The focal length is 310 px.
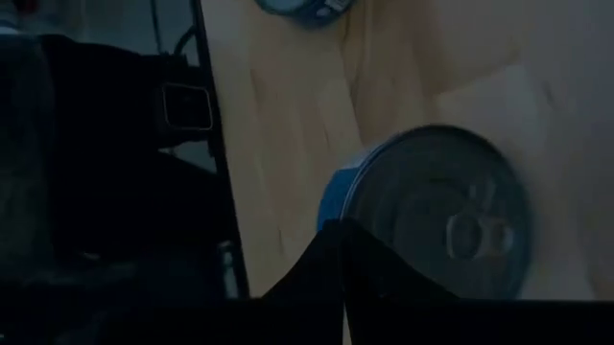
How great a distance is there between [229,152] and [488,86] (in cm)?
22.2

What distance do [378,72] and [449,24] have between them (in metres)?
0.045

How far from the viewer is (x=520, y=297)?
14.7 centimetres

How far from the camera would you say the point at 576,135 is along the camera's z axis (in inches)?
5.14

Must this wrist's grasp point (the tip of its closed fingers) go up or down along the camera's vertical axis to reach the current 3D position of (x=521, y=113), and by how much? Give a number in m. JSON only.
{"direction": "up", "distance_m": 0.047}

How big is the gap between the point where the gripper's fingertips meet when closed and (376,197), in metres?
0.019

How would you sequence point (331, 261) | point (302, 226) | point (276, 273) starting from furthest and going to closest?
point (276, 273) > point (302, 226) > point (331, 261)

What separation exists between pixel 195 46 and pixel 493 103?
290mm

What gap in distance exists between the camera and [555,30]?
0.438ft

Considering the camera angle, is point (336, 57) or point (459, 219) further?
point (336, 57)

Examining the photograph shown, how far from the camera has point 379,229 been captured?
115mm

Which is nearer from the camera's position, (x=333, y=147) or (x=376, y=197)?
(x=376, y=197)

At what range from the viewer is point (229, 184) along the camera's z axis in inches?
11.90

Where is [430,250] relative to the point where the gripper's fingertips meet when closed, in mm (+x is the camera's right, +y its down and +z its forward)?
(37, 11, 11)

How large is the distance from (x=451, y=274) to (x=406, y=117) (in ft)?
0.307

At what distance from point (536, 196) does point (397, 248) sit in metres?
0.077

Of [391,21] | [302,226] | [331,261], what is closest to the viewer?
[331,261]

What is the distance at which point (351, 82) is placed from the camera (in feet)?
0.670

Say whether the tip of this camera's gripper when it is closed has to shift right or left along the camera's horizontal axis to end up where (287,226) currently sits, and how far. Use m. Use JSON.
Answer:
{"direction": "left", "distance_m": 0.027}

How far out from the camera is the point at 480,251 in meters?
0.124

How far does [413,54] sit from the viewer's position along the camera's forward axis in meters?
0.176

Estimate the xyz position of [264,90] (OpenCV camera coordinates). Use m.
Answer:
(-0.037, -0.071, 0.262)

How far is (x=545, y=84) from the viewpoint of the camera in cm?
13.7

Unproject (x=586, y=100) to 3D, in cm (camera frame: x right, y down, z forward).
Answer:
(11.6, -3.1, 12.8)

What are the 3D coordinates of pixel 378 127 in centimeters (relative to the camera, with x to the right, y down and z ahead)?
(4.4, -2.9, 19.3)

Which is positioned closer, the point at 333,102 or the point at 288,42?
the point at 333,102

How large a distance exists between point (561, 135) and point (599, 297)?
0.228 feet
